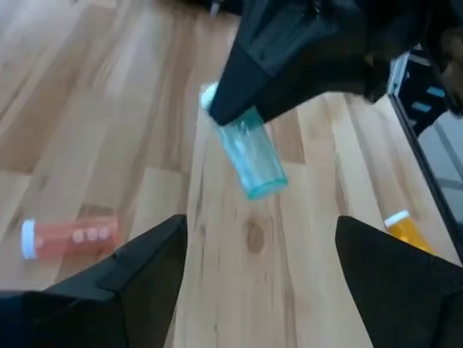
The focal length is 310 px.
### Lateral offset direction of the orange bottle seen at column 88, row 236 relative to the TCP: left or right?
My answer: left.

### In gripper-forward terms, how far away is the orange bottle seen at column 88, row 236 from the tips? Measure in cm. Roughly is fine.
11 centimetres more.

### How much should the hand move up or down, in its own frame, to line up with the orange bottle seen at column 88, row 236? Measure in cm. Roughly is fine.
Go 7 centimetres down.

